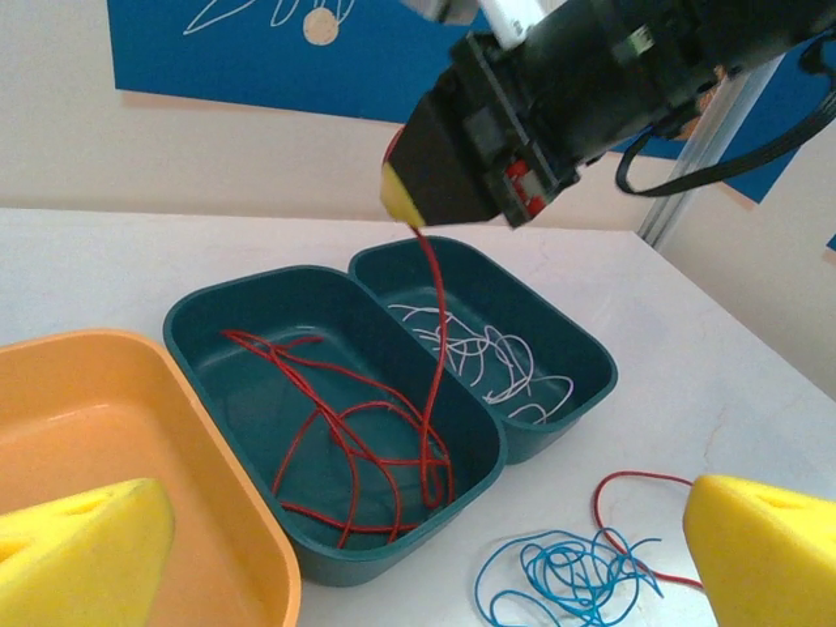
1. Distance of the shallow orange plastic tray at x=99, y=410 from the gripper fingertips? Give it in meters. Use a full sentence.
The shallow orange plastic tray at x=99, y=410 is located 0.342 metres from the end effector's fingertips.
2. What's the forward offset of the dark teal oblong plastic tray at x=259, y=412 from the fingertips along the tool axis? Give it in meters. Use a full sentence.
The forward offset of the dark teal oblong plastic tray at x=259, y=412 from the gripper's fingertips along the gripper's pointing direction is 0.249 metres.
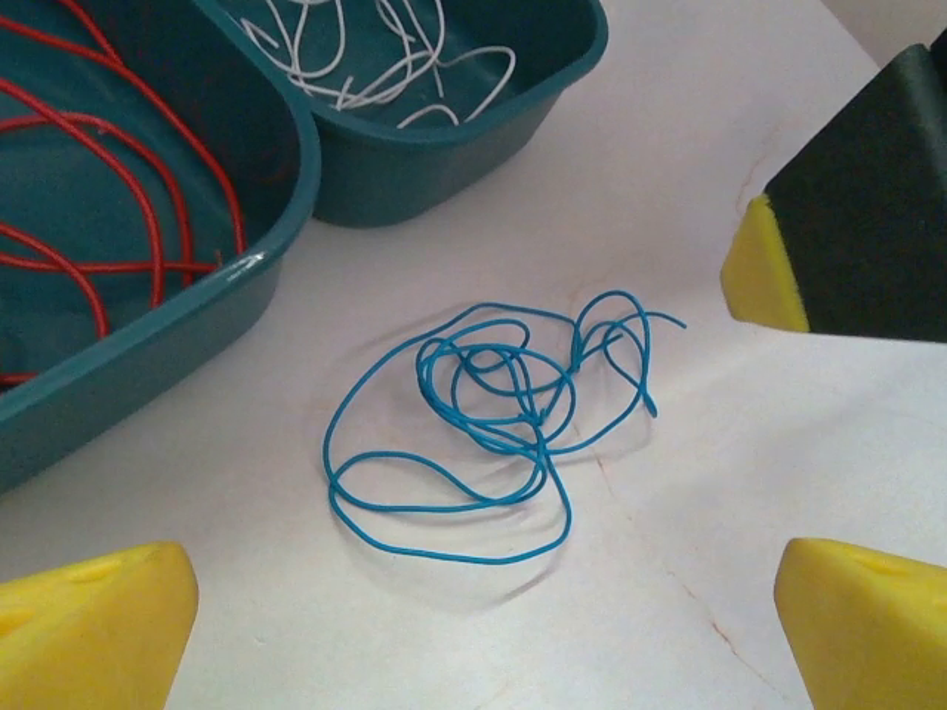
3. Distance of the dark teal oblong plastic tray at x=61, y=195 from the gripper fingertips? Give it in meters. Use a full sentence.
The dark teal oblong plastic tray at x=61, y=195 is located 0.198 metres from the end effector's fingertips.
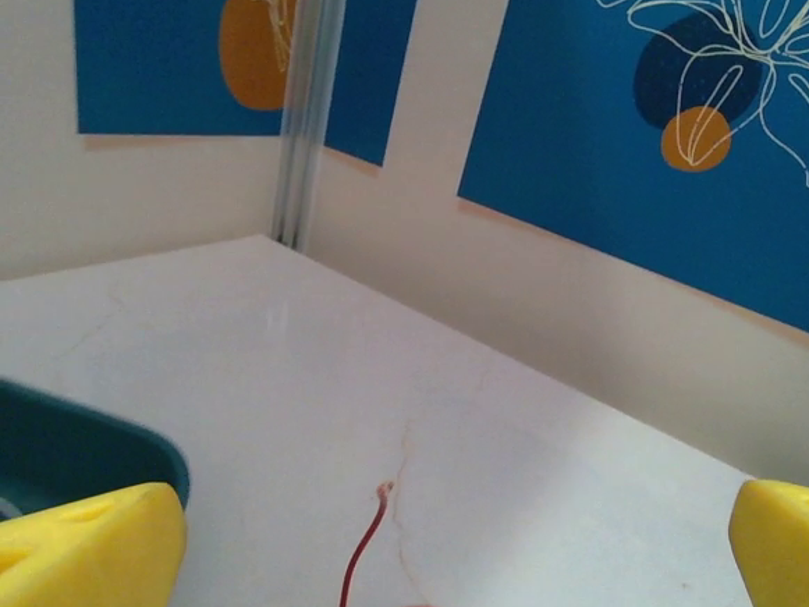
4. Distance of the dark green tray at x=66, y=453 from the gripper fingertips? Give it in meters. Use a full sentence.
The dark green tray is located 0.279 metres from the end effector's fingertips.
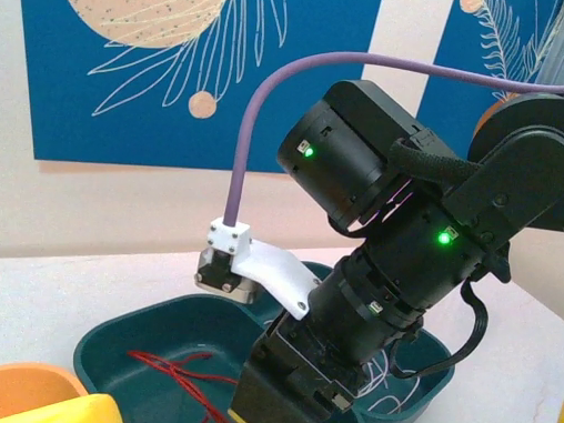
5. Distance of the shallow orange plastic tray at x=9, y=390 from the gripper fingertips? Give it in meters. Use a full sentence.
The shallow orange plastic tray is located 0.352 metres from the end effector's fingertips.
